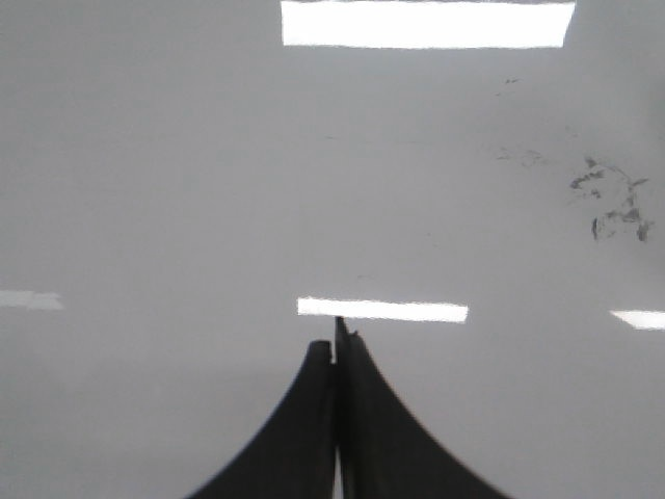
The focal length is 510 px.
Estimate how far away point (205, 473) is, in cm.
32.7
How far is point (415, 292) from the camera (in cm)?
34.3
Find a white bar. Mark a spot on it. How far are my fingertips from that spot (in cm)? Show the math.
Where the fingertips would meet: at (342, 378), depth: about 11.7 cm
White bar: at (372, 25), depth: about 37.5 cm
Ahead = object depth - fingertip depth = 37.5 - 11.7 = 25.8 cm
Right of the fingertips: about 2.8 cm
Down from the fingertips: about -18.7 cm
Total distance = sqrt(ahead^2 + right^2 + down^2) = sqrt(25.8^2 + 2.8^2 + (-18.7)^2) = 32.0 cm
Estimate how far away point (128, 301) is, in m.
0.349
